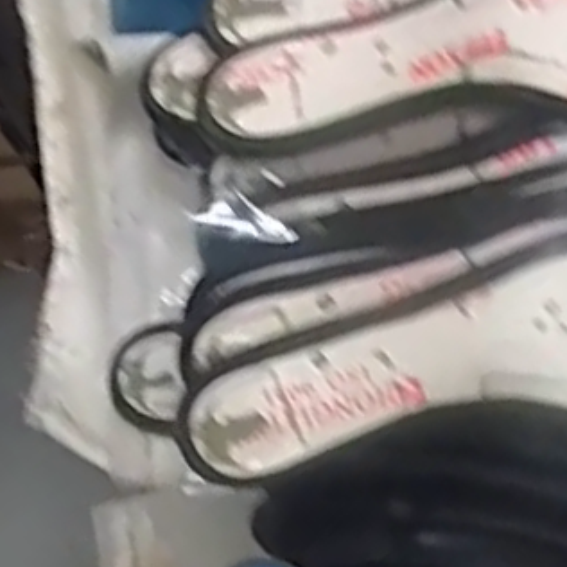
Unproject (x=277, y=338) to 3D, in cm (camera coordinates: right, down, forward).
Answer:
(-0.2, 2.0, 40.4)

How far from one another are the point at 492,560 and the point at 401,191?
14.3 cm

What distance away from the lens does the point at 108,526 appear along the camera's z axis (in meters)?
0.49

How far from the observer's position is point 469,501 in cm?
40.5

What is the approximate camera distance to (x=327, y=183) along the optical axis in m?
0.44

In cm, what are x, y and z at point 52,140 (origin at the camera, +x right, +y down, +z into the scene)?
(-11.8, -7.3, 59.0)

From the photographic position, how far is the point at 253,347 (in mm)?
404

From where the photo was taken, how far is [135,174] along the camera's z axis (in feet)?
1.75

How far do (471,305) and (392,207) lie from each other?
0.203ft

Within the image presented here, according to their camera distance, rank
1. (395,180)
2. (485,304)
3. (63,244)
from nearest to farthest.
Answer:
(485,304) < (395,180) < (63,244)

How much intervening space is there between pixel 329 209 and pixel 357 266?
0.116 feet

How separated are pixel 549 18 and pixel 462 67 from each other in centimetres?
3.7

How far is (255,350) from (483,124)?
13.1 cm

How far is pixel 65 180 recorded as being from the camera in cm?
58.3

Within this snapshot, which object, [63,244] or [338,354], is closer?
[338,354]

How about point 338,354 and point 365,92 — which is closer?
point 338,354

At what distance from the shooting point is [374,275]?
0.40 metres

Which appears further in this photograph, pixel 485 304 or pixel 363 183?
pixel 363 183

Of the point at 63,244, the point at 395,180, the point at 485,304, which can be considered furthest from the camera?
the point at 63,244

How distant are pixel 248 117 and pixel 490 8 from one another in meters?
0.10

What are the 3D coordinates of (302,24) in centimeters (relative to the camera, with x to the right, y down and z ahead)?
(0.8, -10.5, 45.9)

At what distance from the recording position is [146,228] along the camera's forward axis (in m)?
0.53

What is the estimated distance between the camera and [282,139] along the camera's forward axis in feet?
1.48
